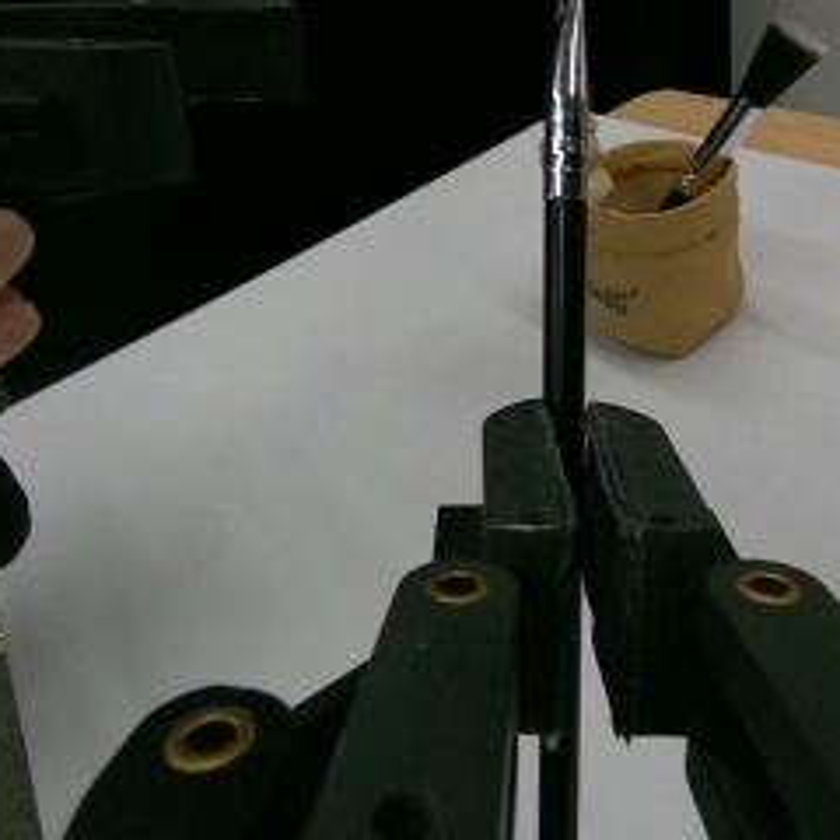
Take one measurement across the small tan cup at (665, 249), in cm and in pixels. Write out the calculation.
Real size ≈ 10.2 cm
Edge pixels: (665, 141), (665, 355)
Size in pixels = 355 - 141 = 214 px
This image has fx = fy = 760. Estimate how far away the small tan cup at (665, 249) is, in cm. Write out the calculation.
Distance from the camera = focal length × real size / size in pixels = 760 × 10.2 / 214 = 36.2 cm
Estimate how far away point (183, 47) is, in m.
0.197
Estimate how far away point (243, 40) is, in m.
0.197
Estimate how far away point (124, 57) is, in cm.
12.0
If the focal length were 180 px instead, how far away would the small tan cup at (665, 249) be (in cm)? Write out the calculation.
Distance from the camera = focal length × real size / size in pixels = 180 × 10.2 / 214 = 8.6 cm
